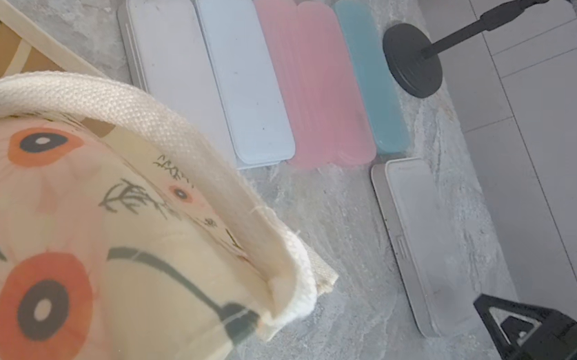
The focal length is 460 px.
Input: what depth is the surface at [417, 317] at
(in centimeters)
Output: ~66.7 cm
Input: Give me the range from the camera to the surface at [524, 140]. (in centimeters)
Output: ~87.2 cm
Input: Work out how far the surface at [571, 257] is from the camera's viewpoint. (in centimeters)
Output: ~85.5 cm
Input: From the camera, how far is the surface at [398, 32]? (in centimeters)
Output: ~79.5 cm
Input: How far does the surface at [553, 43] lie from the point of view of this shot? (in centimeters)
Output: ~83.5 cm
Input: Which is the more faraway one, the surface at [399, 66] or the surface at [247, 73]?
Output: The surface at [399, 66]
